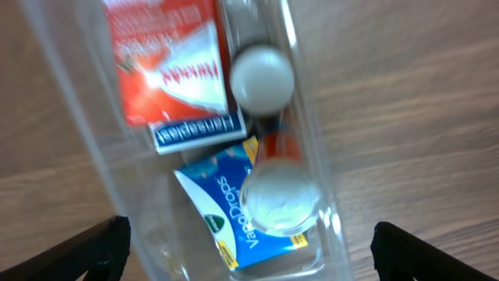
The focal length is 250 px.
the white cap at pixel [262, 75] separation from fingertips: 86 mm
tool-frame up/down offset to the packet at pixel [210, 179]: 50 mm down
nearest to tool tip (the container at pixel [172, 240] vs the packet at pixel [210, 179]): the packet
